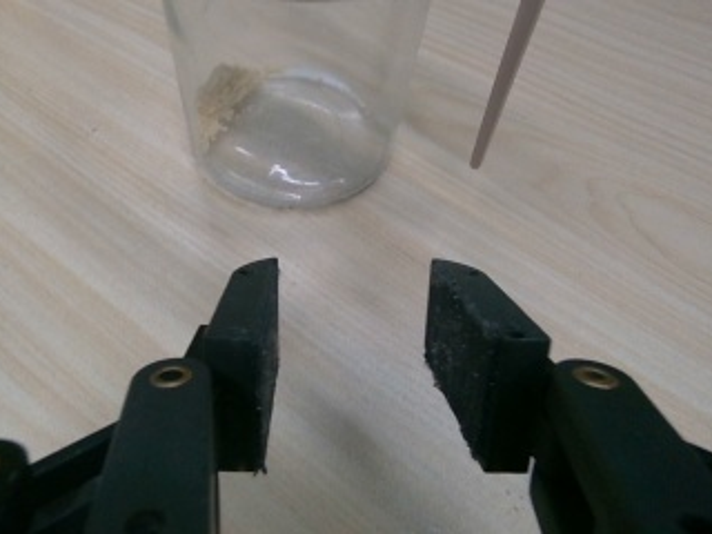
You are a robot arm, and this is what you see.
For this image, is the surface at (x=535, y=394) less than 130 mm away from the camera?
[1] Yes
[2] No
[1] Yes
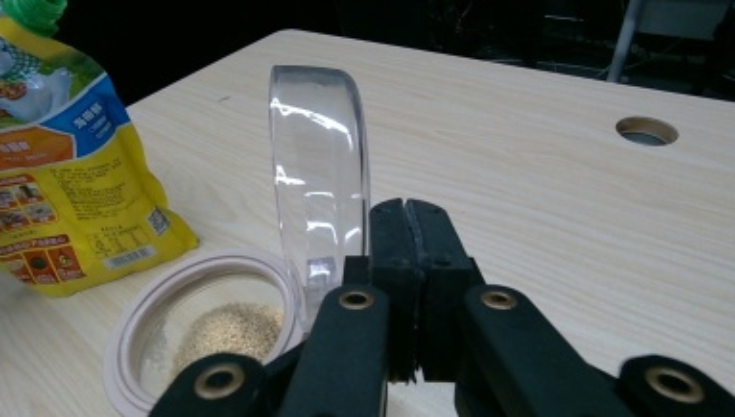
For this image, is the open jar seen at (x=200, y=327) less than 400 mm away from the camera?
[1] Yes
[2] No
[1] Yes
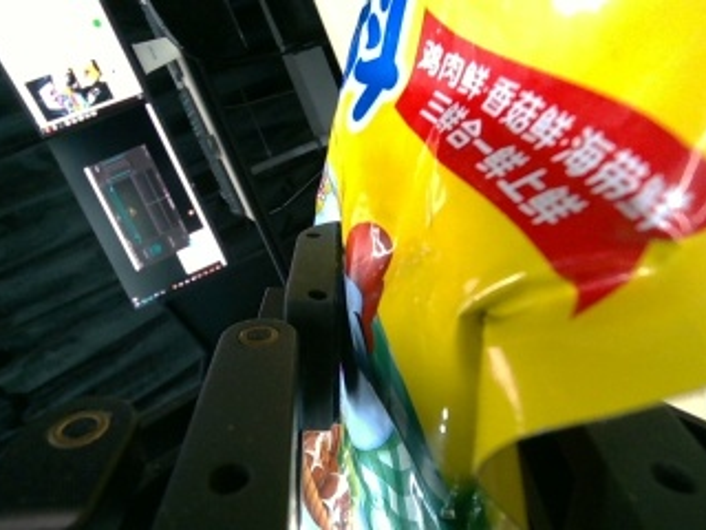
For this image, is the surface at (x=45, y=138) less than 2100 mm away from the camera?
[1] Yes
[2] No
[1] Yes
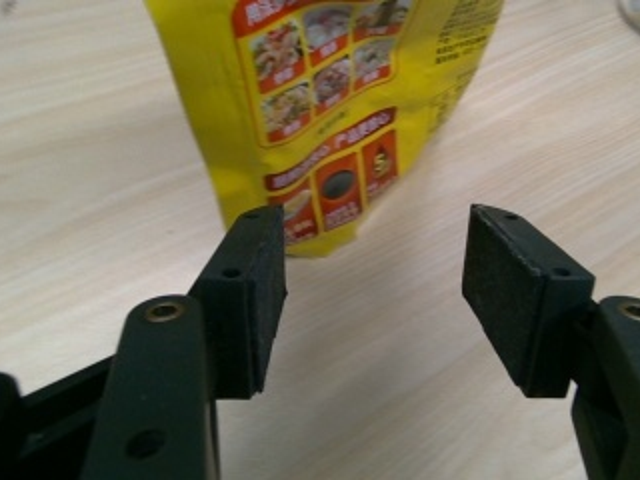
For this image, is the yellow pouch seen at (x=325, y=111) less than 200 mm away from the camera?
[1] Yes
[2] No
[1] Yes
